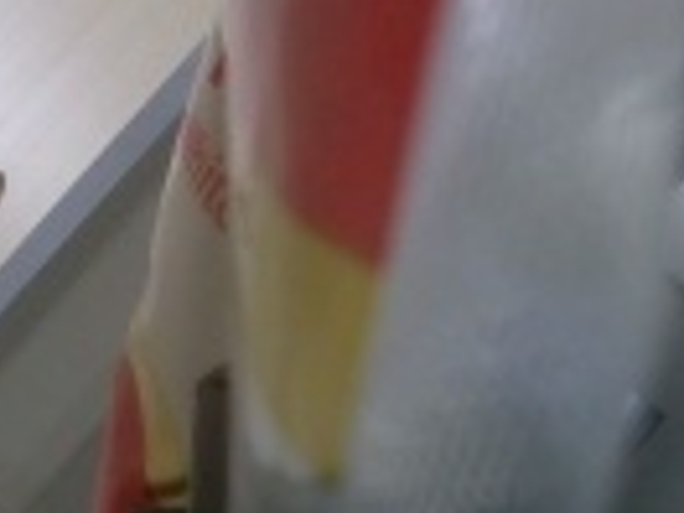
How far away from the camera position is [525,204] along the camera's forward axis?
7.0 centimetres

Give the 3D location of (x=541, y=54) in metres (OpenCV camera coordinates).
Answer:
(0.011, -0.012, 0.069)

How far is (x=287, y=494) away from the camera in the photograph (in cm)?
7.2

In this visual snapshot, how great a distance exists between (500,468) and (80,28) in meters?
0.44

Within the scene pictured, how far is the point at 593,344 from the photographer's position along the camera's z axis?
70mm

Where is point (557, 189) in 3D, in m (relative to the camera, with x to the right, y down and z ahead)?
(0.013, -0.004, 0.070)

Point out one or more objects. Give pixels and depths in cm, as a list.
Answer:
- bag [380,272]: 7.0 cm

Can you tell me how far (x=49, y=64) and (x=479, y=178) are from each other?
1.416 feet

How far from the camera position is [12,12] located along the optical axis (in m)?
0.42

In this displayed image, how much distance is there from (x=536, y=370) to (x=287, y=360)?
0.02m

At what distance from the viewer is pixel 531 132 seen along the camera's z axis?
6.9cm

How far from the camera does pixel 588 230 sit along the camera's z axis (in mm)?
70

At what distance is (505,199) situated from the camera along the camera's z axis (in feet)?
0.23

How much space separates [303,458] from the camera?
7.1 centimetres

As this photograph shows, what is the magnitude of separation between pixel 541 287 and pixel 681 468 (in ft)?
14.83
